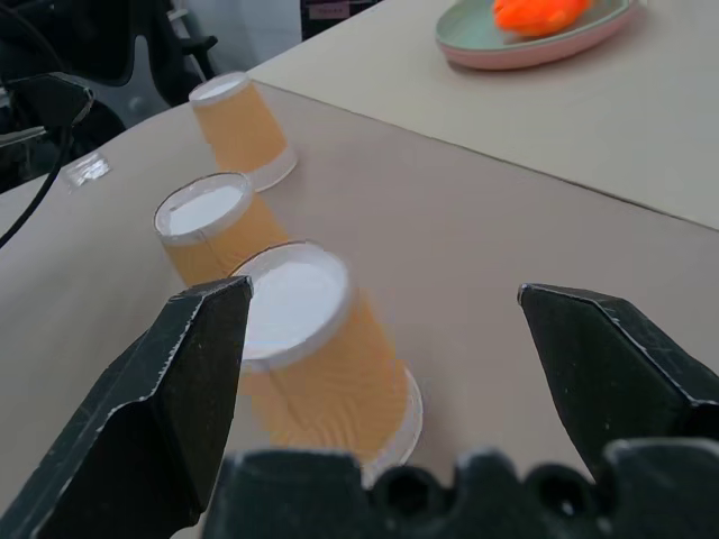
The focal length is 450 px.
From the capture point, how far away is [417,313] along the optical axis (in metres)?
0.23

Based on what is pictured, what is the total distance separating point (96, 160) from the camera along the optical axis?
1.950 feet

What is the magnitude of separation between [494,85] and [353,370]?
342mm

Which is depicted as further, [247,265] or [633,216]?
[633,216]

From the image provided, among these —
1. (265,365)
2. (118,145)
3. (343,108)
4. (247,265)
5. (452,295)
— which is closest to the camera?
(265,365)

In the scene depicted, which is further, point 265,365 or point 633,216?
point 633,216

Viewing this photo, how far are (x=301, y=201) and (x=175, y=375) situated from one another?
303 mm

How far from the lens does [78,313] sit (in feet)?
1.09

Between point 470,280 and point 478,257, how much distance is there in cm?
1.9

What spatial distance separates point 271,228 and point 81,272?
0.24 m

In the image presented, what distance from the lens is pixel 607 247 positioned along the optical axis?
0.23 metres

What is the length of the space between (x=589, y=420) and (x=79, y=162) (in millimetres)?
697

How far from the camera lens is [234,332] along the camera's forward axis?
0.09 meters

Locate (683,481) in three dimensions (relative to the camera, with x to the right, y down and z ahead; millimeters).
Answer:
(36, 23, 48)

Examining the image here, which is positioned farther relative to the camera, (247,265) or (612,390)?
(247,265)

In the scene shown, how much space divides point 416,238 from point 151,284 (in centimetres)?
20.2

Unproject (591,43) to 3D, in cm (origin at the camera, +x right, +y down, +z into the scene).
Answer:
(20.3, -19.1, 37.0)

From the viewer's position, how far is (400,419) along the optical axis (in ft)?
0.57

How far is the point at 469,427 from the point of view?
182 millimetres

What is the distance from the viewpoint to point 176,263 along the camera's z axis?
0.21m

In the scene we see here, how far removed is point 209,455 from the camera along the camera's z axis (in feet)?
0.23

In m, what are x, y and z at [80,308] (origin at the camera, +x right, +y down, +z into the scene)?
(-0.209, 0.031, 0.336)

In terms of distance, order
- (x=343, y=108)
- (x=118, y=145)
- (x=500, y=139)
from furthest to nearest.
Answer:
(x=118, y=145) → (x=343, y=108) → (x=500, y=139)
